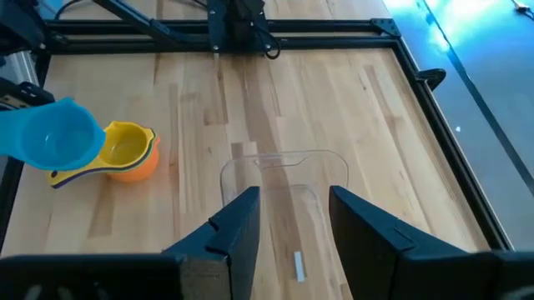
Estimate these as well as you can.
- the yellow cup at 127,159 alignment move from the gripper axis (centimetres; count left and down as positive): [22.4, 9.6]
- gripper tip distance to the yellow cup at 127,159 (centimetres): 36.4
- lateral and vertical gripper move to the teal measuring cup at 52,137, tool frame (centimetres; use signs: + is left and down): [22.5, 2.4]
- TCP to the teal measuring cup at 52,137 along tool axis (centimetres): 15.3
